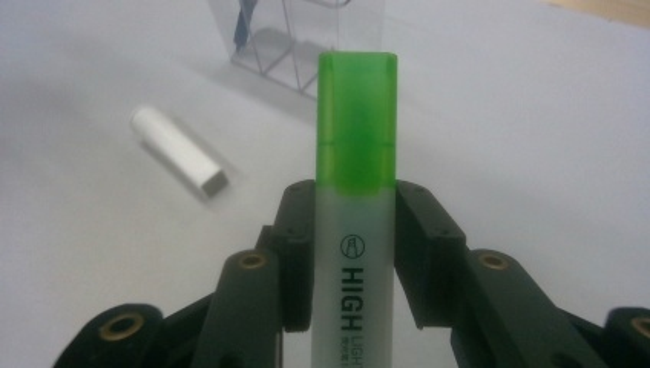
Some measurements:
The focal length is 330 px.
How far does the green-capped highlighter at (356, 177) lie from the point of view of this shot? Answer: ~8.4 cm.
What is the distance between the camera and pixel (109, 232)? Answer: ~22.2 cm.
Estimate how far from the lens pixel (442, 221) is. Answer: ~7.5 cm.
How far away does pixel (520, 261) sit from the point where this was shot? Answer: ~19.3 cm.
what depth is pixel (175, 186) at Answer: ~23.7 cm.
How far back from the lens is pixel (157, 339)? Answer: ~5.6 cm.
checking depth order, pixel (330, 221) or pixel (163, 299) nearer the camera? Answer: Pixel (330, 221).
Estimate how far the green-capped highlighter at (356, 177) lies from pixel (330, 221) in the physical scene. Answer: ~1.3 cm.
